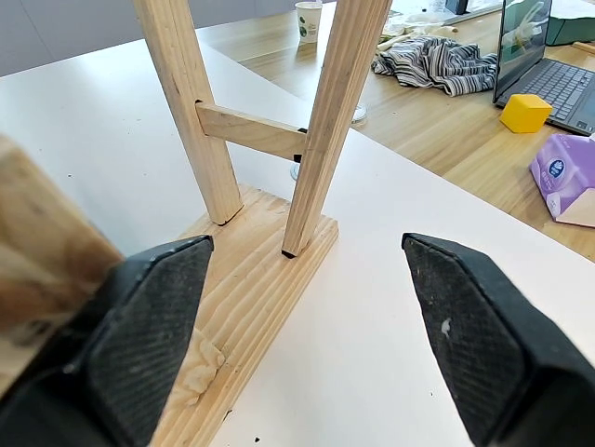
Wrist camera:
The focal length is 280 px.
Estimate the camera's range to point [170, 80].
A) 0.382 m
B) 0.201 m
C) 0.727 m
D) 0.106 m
B) 0.201 m
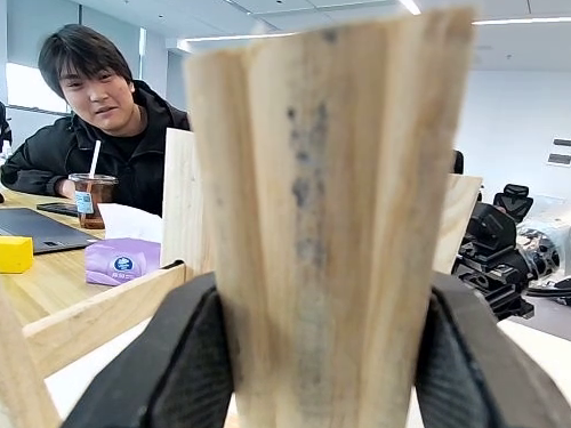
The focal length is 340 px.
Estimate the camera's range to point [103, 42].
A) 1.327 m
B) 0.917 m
B) 0.917 m
